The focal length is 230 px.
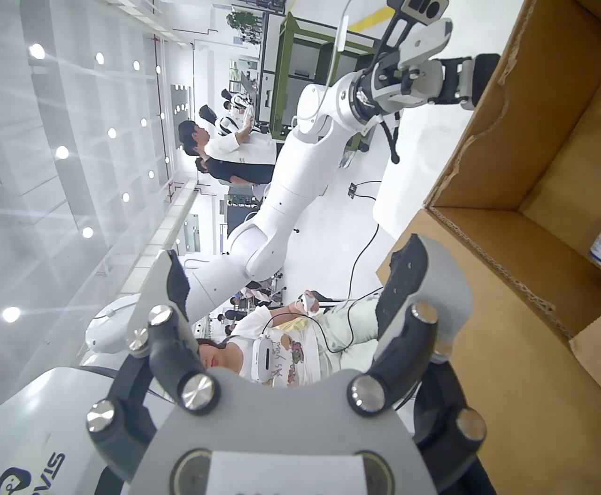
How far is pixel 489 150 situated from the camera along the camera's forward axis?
8.54 inches

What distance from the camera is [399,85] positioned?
0.223 metres

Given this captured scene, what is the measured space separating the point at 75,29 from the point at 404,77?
587.5cm

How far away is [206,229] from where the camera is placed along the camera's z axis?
19.241 feet

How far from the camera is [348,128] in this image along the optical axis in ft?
1.059

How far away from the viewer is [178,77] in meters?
5.443

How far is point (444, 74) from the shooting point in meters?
0.232

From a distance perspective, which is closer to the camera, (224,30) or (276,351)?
(276,351)

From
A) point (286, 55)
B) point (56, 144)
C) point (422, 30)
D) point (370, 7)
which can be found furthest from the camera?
point (56, 144)

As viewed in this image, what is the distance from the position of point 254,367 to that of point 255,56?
656.7 cm

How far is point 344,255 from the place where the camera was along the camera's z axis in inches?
83.32

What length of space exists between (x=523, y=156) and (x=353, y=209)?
1834 mm

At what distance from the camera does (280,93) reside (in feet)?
4.677

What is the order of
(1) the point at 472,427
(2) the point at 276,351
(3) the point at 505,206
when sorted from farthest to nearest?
(2) the point at 276,351
(3) the point at 505,206
(1) the point at 472,427

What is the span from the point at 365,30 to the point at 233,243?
231.6 centimetres

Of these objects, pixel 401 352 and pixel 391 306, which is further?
pixel 391 306

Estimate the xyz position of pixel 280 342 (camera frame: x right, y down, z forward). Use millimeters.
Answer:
(-52, 458, 1001)

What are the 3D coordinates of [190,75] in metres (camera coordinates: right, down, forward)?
(-2.521, -4.170, 5.424)

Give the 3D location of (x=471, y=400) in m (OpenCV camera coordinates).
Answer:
(0.166, 0.147, 0.190)

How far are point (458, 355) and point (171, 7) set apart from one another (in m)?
7.528

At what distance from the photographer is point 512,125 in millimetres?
197

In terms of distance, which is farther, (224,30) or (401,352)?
(224,30)

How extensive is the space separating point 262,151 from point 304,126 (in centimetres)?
161.5
